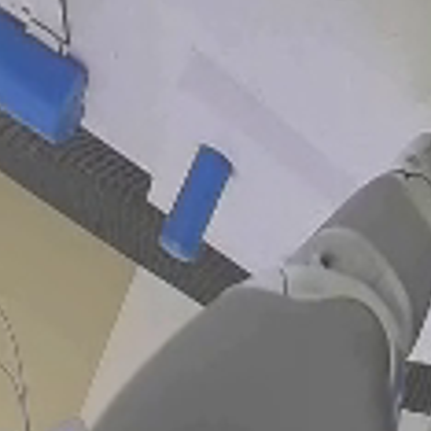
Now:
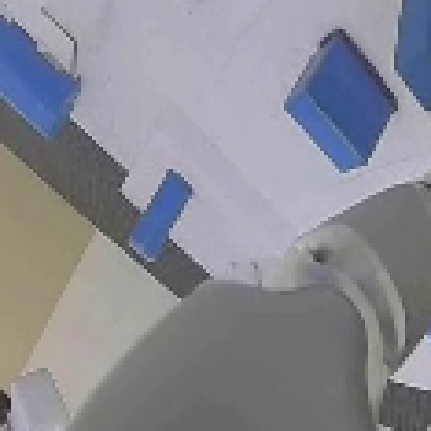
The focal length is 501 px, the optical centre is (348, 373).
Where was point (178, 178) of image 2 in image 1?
[213, 154]
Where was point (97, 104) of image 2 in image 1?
[107, 90]
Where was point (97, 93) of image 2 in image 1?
[105, 75]
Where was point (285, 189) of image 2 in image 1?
[348, 129]
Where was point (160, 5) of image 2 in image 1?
out of view
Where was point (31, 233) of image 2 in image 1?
[70, 284]
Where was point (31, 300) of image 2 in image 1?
[77, 350]
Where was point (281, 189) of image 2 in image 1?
[352, 130]
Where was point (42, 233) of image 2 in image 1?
[81, 282]
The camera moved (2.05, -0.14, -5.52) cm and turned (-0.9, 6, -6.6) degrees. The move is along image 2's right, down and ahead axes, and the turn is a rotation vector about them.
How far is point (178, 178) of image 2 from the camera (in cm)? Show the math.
In image 1: (213, 154)
Lens distortion: too large to triangulate
Estimated depth: about 22.4 cm
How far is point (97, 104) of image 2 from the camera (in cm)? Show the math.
In image 1: (107, 90)
Lens distortion: too large to triangulate
Estimated depth: about 24.8 cm
